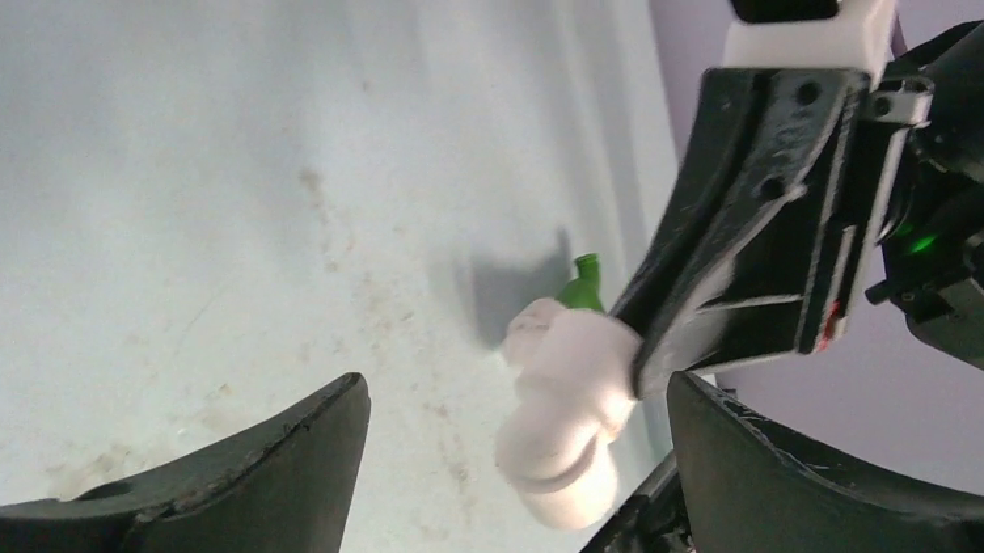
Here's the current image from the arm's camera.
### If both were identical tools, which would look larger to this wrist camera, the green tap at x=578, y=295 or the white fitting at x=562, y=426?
the white fitting

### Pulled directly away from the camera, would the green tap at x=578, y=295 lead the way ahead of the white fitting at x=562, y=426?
yes

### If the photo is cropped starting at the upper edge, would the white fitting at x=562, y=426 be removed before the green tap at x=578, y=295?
no

